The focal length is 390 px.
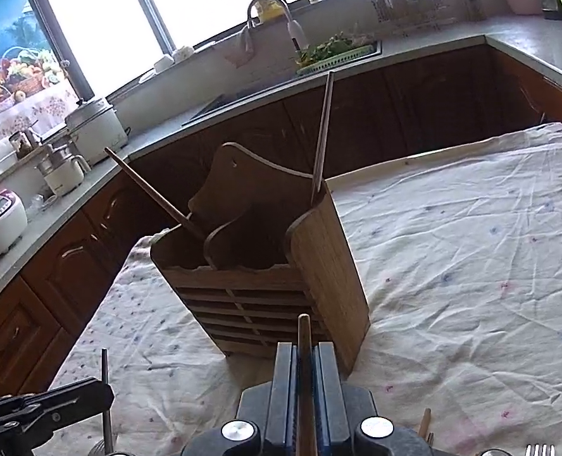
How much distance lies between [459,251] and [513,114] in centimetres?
85.9

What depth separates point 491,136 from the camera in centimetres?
116.1

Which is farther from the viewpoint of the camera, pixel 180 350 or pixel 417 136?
pixel 417 136

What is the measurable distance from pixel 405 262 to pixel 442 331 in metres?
0.102

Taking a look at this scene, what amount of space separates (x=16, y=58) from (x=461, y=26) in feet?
7.438

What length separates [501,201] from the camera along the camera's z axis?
0.398 meters

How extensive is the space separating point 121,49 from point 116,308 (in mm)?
2050

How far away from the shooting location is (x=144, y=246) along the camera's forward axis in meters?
0.698

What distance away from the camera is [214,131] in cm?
140.6

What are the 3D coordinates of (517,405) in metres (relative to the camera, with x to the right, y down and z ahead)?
(0.160, 0.119, 0.209)

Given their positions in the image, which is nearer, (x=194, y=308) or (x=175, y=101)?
(x=194, y=308)

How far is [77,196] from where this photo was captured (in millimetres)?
1339

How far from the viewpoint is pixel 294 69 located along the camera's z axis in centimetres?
160.3

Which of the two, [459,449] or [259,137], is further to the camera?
[259,137]

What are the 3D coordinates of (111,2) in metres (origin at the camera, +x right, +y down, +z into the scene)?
(-1.016, -1.356, 1.884)

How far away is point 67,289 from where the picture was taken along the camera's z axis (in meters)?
1.160

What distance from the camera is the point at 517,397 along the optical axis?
0.214 meters
